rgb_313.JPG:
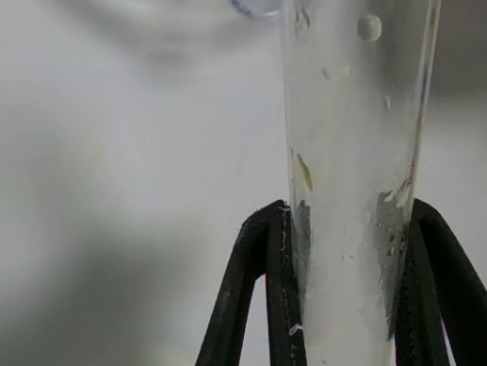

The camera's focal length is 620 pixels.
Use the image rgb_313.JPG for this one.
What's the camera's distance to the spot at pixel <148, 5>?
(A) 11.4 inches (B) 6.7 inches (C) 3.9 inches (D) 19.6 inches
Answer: B
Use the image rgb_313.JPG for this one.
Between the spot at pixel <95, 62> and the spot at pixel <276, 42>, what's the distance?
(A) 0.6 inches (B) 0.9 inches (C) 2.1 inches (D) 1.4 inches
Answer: C
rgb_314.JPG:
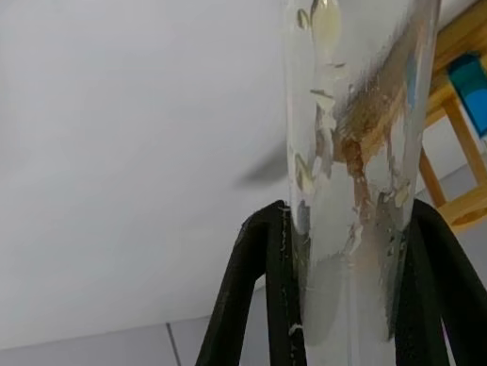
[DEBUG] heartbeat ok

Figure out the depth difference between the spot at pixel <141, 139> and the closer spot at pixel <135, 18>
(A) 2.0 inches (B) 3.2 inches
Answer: B
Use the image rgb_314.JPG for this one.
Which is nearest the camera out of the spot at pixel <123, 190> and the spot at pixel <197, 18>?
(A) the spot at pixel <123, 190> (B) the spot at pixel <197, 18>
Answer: B
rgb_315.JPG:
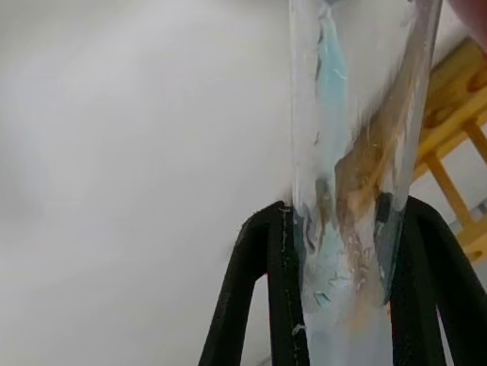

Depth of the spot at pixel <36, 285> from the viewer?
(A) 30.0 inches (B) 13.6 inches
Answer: B
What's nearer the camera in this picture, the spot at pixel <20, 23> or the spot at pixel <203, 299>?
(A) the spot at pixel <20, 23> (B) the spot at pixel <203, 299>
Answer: A
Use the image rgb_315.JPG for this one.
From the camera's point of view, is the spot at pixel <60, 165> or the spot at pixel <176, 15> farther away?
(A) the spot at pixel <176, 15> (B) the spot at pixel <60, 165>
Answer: B
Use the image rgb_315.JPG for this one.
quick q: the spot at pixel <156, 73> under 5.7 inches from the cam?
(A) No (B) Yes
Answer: A
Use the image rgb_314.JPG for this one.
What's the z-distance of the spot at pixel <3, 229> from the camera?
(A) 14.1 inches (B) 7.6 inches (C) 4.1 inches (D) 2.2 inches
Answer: A
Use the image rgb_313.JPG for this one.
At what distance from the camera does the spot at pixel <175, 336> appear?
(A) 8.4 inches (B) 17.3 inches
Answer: A
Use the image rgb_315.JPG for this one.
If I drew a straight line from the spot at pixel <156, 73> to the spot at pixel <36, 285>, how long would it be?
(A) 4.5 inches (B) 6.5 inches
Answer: B
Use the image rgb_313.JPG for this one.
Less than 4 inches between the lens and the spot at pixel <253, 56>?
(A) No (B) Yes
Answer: A
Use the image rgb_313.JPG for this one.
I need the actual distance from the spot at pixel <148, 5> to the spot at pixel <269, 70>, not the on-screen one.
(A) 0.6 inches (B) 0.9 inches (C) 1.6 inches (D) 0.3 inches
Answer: C
